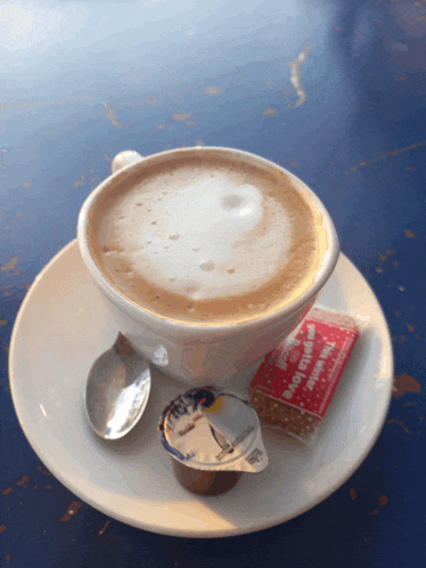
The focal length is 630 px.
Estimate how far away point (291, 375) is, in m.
0.267
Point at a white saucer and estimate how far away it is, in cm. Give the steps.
Location: (140, 456)
Opposite edges: (14, 388), (373, 443)
Apparent span = √((373 - 14)² + (443 - 388)²) = 363 px
Actual span ≈ 14.5 cm
Depth = focal length · actual span / apparent span = 630 · 14.5 / 363 = 25.2 cm
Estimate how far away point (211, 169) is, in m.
0.290
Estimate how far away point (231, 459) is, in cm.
22.6
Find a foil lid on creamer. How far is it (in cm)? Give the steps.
Location: (213, 431)
Opposite edges: (163, 413), (265, 452)
Apparent span = √((265 - 163)² + (452 - 413)²) = 109 px
Actual span ≈ 4.0 cm
Depth = focal length · actual span / apparent span = 630 · 4.0 / 109 = 23.1 cm
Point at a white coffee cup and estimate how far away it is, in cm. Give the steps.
Location: (201, 339)
Opposite edges: (82, 257), (292, 330)
Apparent span = √((292 - 82)² + (330 - 257)²) = 222 px
Actual span ≈ 8.4 cm
Depth = focal length · actual span / apparent span = 630 · 8.4 / 222 = 23.8 cm
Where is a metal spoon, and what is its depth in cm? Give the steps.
Location: (116, 390)
Opposite edges: (107, 438), (127, 340)
Apparent span = √((127 - 107)² + (438 - 340)²) = 100 px
Actual span ≈ 4.3 cm
Depth = focal length · actual span / apparent span = 630 · 4.3 / 100 = 27.1 cm
